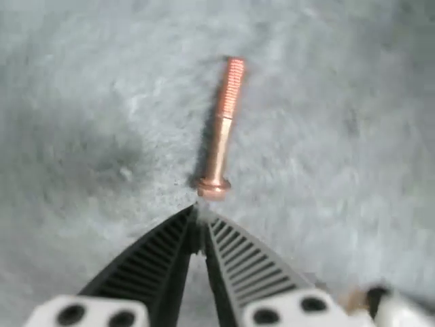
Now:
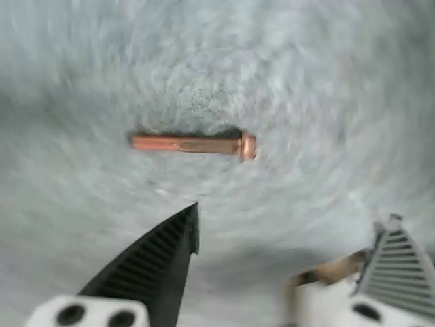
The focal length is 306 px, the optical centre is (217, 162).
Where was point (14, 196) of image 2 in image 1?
out of view
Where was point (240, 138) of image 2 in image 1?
moved
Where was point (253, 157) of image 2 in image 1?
moved
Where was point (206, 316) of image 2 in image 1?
out of view
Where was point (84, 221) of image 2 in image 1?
[44, 203]
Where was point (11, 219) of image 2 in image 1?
out of view
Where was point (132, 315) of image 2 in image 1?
on the gripper
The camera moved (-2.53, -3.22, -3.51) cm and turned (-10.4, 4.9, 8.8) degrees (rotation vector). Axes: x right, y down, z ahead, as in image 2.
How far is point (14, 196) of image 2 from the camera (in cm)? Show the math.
Same point in image 1: out of view, so can't triangulate
Depth ≈ 20.6 cm
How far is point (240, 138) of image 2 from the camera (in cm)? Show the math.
Same point in image 1: it moved, so can't triangulate
Depth ≈ 18.7 cm
